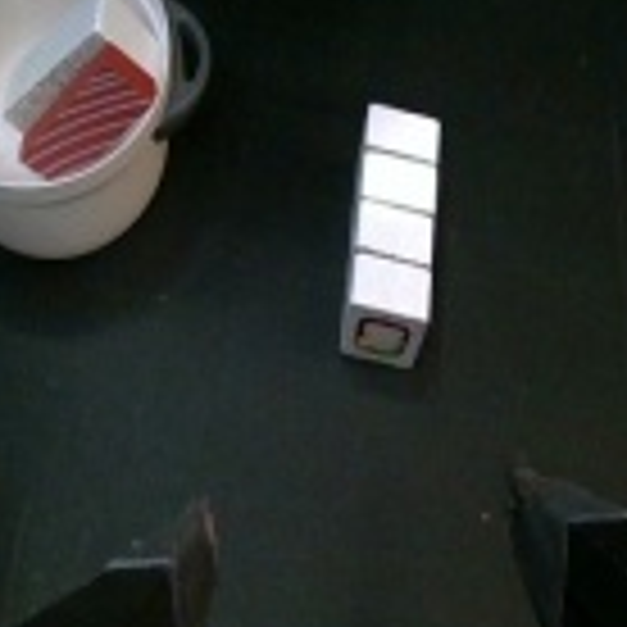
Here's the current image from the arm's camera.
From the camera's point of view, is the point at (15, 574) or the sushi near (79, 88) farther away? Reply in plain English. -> The sushi near (79, 88) is farther.
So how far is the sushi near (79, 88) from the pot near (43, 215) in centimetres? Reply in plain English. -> Roughly 6.7cm in a straight line.
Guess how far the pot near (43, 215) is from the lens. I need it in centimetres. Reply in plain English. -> The depth is 42.3cm.
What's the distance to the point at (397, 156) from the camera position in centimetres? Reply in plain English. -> The camera is 47.0cm from the point at (397, 156).
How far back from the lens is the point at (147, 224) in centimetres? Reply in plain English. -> Close to 48.0cm.
